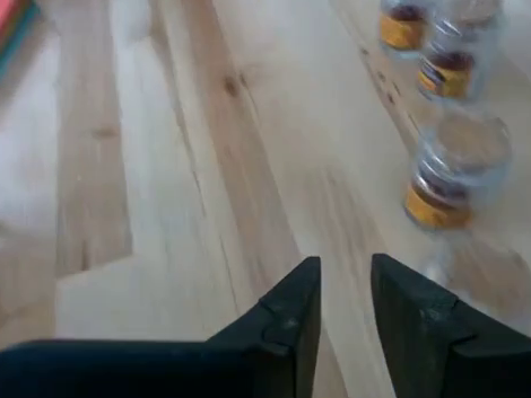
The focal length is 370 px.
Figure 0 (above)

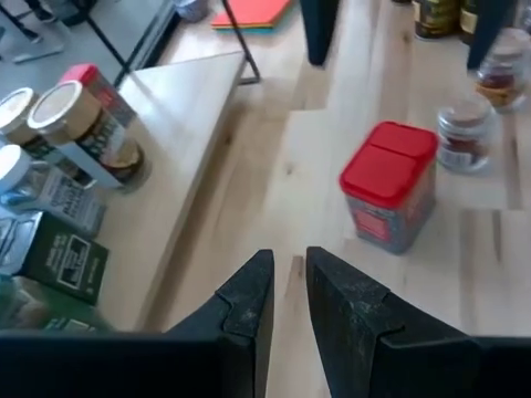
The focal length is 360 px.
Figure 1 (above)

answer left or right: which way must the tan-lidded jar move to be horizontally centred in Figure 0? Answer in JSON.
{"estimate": "left"}
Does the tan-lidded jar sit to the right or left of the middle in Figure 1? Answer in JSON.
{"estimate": "left"}
